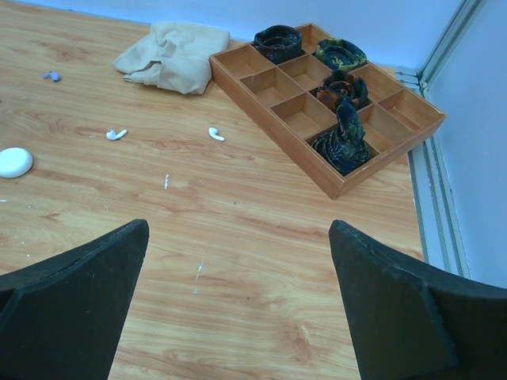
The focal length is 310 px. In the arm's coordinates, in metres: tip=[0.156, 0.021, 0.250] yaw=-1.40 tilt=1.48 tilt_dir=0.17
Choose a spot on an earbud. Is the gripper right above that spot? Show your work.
Earbud: at (112, 134)
Going straight down, the gripper lands at: (228, 329)
Offset right in the picture ≈ -0.200 m
Offset up in the picture ≈ 0.283 m
Picture right, in the arm's axes = (cos(yaw), sin(yaw)) = (cos(-1.40), sin(-1.40)) = (0.170, -0.985)
Picture up, in the arm's axes = (-sin(yaw), cos(yaw)) = (0.985, 0.170)
Move = offset right × picture right + offset up × picture up = -0.200 × (0.170, -0.985) + 0.283 × (0.985, 0.170) = (0.245, 0.245) m
New position = tip + move = (0.156, 0.021) + (0.245, 0.245) = (0.401, 0.266) m
Length of the move = √(0.245² + 0.245²) = 0.346 m
Lined up (within 0.02 m)? 0.346 ≥ 0.02, so no
